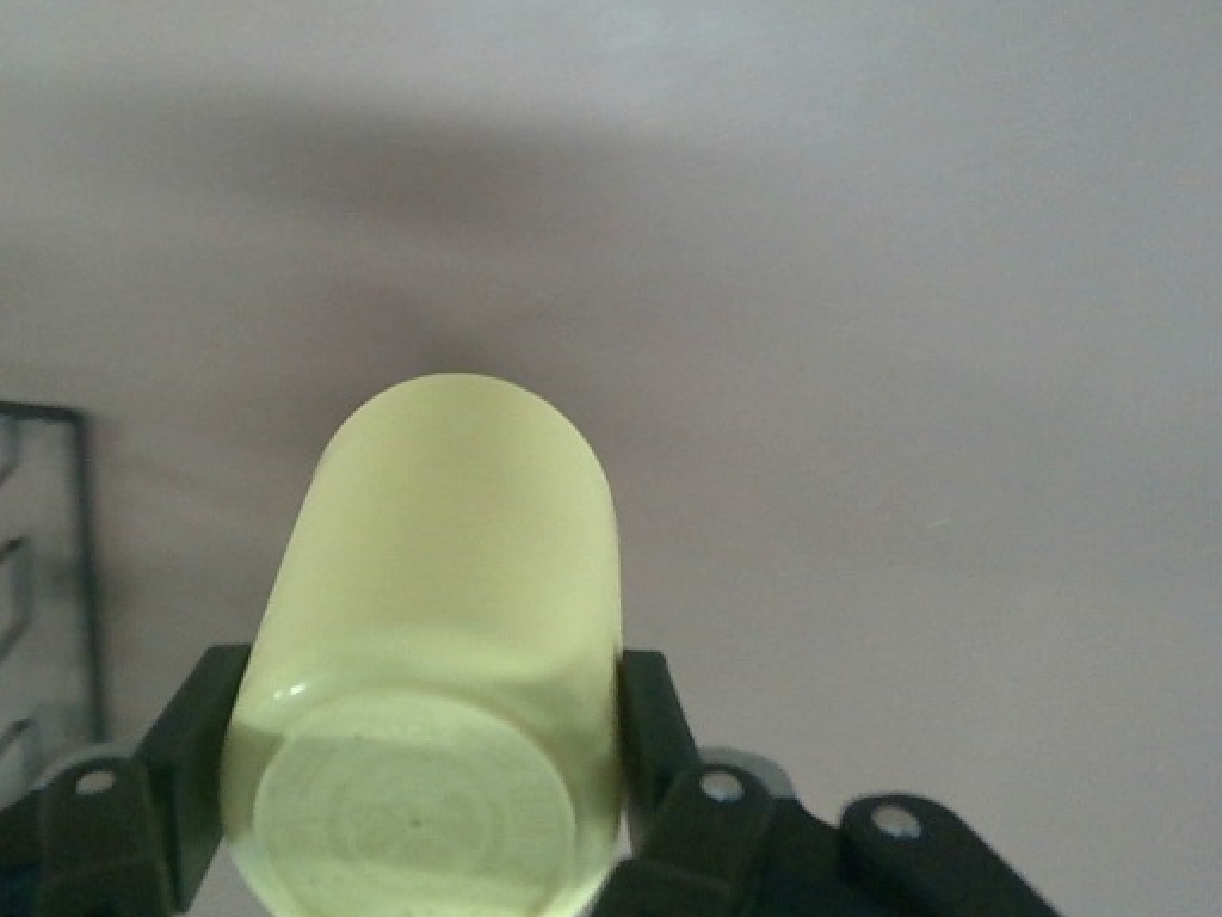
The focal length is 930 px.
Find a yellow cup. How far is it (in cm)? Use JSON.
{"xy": [418, 765], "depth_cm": 11.7}
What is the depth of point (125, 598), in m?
0.382
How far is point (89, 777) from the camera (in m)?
0.114
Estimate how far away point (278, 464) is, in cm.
36.2
